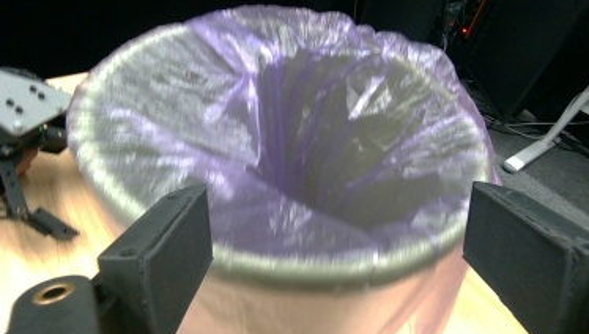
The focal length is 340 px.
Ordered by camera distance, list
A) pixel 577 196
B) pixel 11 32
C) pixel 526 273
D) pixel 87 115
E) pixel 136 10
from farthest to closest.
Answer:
pixel 577 196
pixel 136 10
pixel 11 32
pixel 87 115
pixel 526 273

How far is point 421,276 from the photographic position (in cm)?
13.5

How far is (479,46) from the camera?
5.957 ft

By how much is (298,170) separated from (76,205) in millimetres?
245

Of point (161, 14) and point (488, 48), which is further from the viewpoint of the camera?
point (488, 48)

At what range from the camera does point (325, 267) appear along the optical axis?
12.6 centimetres

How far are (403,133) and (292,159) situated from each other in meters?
0.087

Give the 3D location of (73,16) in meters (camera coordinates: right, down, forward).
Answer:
(-0.726, -0.494, 1.159)

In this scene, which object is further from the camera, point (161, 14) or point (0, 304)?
point (161, 14)

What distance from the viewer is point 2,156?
29.1 centimetres

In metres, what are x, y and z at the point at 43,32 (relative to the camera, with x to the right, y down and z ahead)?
(-0.800, -0.430, 1.129)

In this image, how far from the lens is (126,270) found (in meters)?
0.062

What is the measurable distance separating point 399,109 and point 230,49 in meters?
0.112

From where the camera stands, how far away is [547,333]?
64 millimetres

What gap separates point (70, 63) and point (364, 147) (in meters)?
1.363

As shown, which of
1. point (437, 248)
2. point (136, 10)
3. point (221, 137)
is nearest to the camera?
point (437, 248)

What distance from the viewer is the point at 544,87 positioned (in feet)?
5.203

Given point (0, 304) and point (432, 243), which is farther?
point (0, 304)

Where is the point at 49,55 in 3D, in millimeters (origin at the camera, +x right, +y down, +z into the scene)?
(-818, -371, 1180)

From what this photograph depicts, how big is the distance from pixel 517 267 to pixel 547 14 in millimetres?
1771

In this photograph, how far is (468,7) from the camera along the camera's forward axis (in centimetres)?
177.5

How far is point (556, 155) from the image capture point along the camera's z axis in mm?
1674

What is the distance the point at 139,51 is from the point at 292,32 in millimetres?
93
